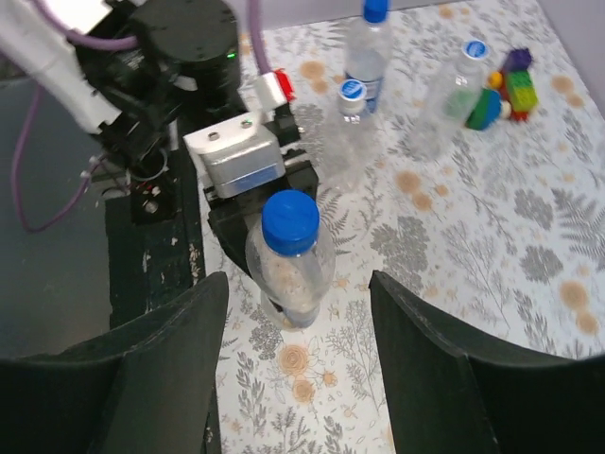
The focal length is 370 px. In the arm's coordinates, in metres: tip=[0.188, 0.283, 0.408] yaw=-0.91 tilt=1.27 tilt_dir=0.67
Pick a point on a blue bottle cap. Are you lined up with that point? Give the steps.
Blue bottle cap: at (290, 213)
Spot straight below the gripper: (308, 354)
Error right in the image ≈ -0.006 m
Error up in the image ≈ 0.041 m
Image right, in the arm's axes = (cos(yaw), sin(yaw)) = (cos(-0.91), sin(-0.91)) = (0.614, -0.790)
Image up, in the arm's axes = (-sin(yaw), cos(yaw)) = (0.790, 0.614)
Move = error right × image right + error up × image up = -0.006 × (0.614, -0.790) + 0.041 × (0.790, 0.614) = (0.029, 0.030) m
Target = tip + move = (0.188, 0.283) + (0.029, 0.030) = (0.217, 0.313) m
Length of the move = √(0.029² + 0.030²) = 0.042 m
Lined up (within 0.02 m)? 0.042 ≥ 0.02, so no
